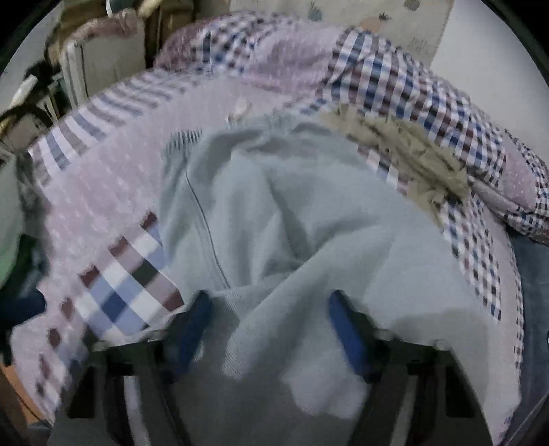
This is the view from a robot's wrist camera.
Q1. How far into the scene is pixel (131, 300), counting from the camera in metres? Answer in a sentence.
A1. Relative to the camera, pixel (131, 300) sits at a depth of 0.170 m.

Q2. How far into the scene is the rumpled checked cover near (395, 89), counting from the camera in metres? Answer in a sentence.
A2. Relative to the camera, the rumpled checked cover near (395, 89) sits at a depth of 0.390 m.

Q3. How far into the scene is pixel (149, 145), counting from the camera in metres? Answer in a sentence.
A3. Relative to the camera, pixel (149, 145) sits at a depth of 0.293 m.

Q4. How far into the scene is pixel (136, 311), counting from the camera in metres? Answer in a sentence.
A4. Relative to the camera, pixel (136, 311) sits at a depth of 0.166 m.

Q5. How far into the scene is pixel (146, 277), counting from the camera in metres? Answer in a sentence.
A5. Relative to the camera, pixel (146, 277) sits at a depth of 0.186 m.

Q6. How far into the scene is pixel (251, 373), counting from the camera in metres? Answer in a sentence.
A6. Relative to the camera, pixel (251, 373) sits at a depth of 0.101 m.

